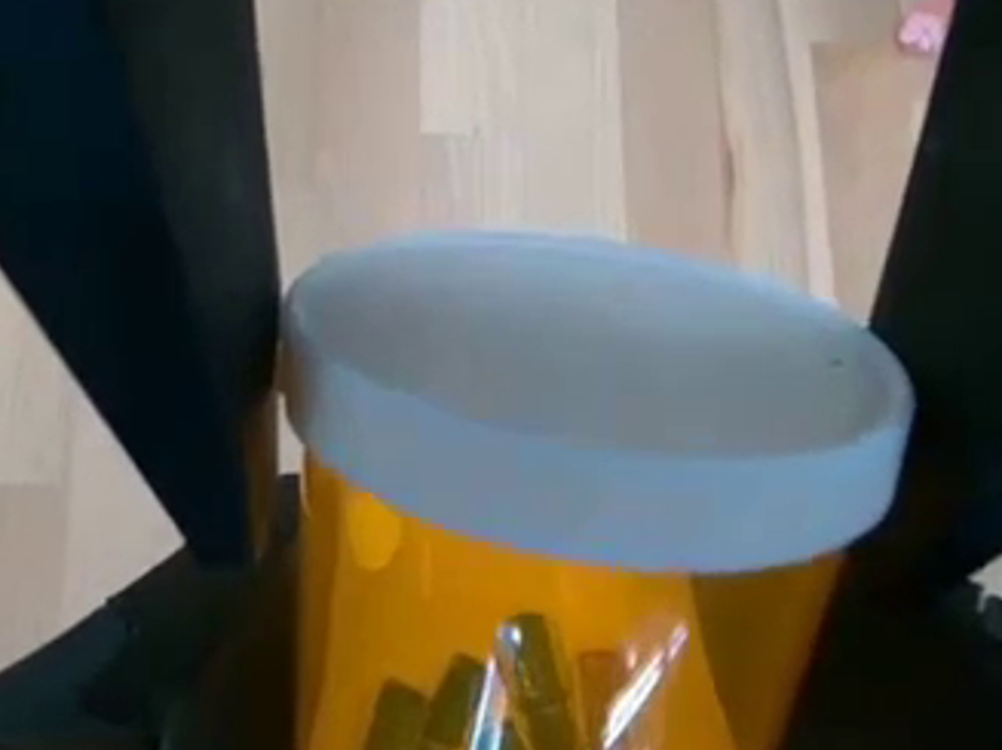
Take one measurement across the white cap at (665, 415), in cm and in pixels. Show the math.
Real size ~ 4.2 cm
Edges: (285, 339), (898, 462)
Apparent size = sqrt((898 - 285)**2 + (462 - 339)**2) = 625 px
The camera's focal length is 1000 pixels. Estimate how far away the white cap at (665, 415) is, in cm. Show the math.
Distance from the camera = focal length * real size / apparent size = 1000 * 4.2 / 625 = 6.7 cm
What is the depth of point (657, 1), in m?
0.476
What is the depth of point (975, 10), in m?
0.066
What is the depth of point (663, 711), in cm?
6.8
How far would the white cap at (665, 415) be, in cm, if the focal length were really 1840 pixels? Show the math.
Distance from the camera = focal length * real size / apparent size = 1840 * 4.2 / 625 = 12.4 cm
